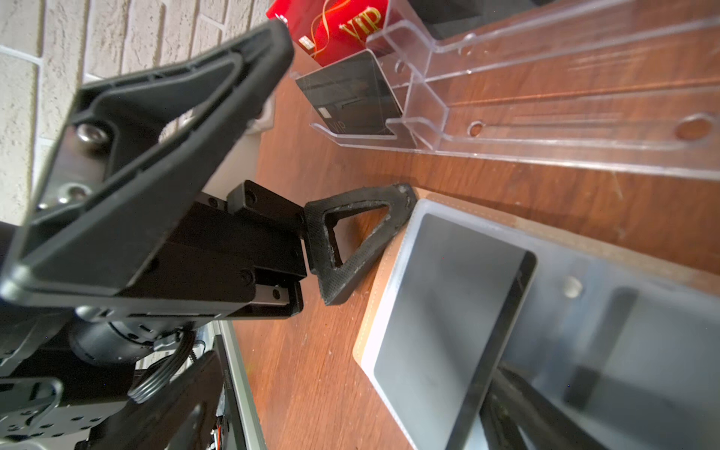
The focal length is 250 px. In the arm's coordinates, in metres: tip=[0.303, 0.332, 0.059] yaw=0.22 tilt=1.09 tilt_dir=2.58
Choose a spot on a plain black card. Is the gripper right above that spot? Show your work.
Plain black card: at (348, 92)
Going straight down, the gripper lands at: (413, 345)
Error right in the picture ≈ -0.019 m
Error up in the picture ≈ 0.127 m
Picture right, in the arm's axes = (cos(yaw), sin(yaw)) = (cos(0.22), sin(0.22)) = (0.976, 0.218)
Picture up, in the arm's axes = (-sin(yaw), cos(yaw)) = (-0.218, 0.976)
Move = error right × picture right + error up × picture up = -0.019 × (0.976, 0.218) + 0.127 × (-0.218, 0.976) = (-0.046, 0.120) m
Goal = tip + move = (0.303, 0.332) + (-0.046, 0.120) = (0.257, 0.452) m
Length of the move = √((-0.046)² + 0.120²) = 0.129 m
Lined up (within 0.02 m)? 0.129 ≥ 0.02, so no
